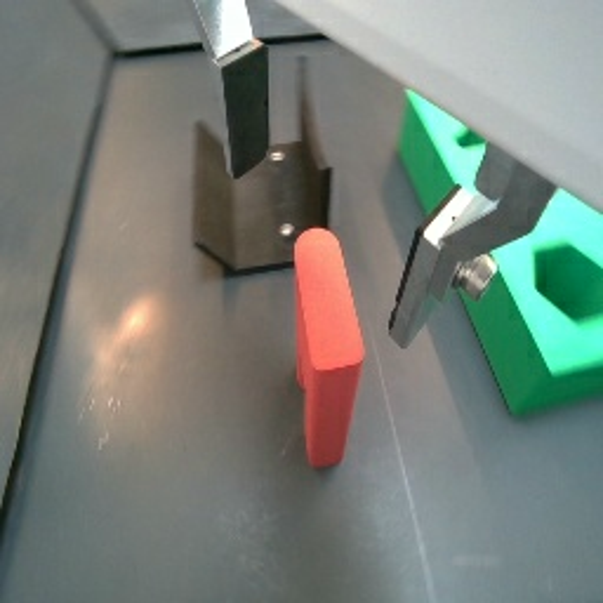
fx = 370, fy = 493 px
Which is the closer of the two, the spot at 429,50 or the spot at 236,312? spot at 429,50
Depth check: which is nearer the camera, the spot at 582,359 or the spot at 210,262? spot at 582,359
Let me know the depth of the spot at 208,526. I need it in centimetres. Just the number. 22.5
